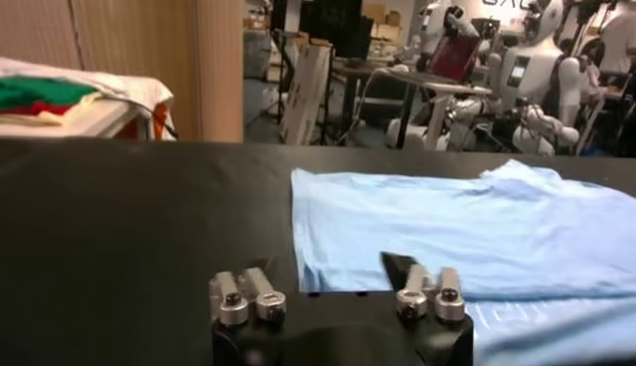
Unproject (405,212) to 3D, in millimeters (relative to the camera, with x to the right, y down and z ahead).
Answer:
(107, 35, 400)

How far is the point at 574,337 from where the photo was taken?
0.24 meters

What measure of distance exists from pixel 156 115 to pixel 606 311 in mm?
1127

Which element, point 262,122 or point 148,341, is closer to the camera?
point 148,341

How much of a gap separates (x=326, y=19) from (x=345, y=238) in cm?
202.2

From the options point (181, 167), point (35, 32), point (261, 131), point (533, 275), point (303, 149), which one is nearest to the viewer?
point (533, 275)

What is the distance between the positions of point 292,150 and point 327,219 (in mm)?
209

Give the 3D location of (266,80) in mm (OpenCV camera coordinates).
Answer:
(-884, -1773, 5581)

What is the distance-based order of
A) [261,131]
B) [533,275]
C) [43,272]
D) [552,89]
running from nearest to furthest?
[43,272], [533,275], [552,89], [261,131]

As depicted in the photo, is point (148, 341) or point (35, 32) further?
point (35, 32)

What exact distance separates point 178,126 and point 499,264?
5.783 feet

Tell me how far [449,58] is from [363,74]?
0.54 meters

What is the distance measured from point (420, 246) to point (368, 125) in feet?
12.16

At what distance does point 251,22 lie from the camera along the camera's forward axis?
17.590 ft

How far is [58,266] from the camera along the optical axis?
26.5 centimetres

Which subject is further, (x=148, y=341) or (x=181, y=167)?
(x=181, y=167)

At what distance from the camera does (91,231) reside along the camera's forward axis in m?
0.31

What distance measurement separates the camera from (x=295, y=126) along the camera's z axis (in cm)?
272.3

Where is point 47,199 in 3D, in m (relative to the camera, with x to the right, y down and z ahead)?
(-0.291, 0.017, 0.347)

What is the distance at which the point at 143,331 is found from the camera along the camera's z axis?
0.22 metres

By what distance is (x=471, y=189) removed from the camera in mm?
470

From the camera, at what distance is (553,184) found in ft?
1.72

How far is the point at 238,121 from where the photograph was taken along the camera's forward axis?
143.9 cm
